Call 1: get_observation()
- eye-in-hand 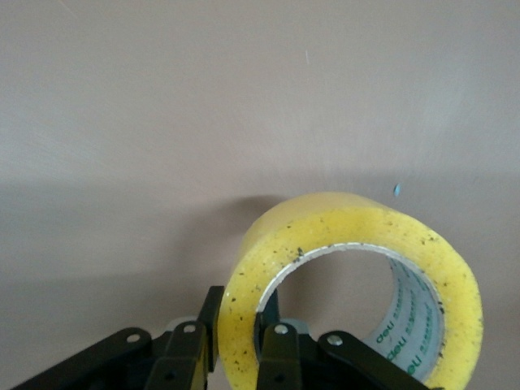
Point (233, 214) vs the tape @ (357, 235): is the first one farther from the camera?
yes
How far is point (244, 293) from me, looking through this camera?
I'd estimate 12.3cm.
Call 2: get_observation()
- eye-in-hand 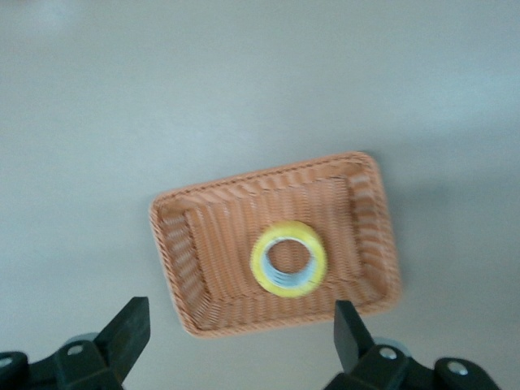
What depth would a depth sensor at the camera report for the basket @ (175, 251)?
I'd estimate 50.9cm.
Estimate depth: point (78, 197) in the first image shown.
Somewhere near 19.9cm.
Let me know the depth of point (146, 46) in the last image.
That's 50.2cm.
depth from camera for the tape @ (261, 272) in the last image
Depth: 49.0cm.
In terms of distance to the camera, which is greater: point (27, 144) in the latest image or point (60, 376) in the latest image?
Point (27, 144) in the latest image is further away.
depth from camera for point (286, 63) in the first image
21.7cm from the camera.
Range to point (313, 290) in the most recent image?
Close to 53.3cm.
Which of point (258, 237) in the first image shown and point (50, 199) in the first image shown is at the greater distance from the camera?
Point (50, 199) in the first image shown is the more distant one.
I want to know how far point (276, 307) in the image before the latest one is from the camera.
About 14.0cm.
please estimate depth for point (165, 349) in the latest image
58.1cm or so.
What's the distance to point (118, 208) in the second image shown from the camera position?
Depth: 54.8cm.
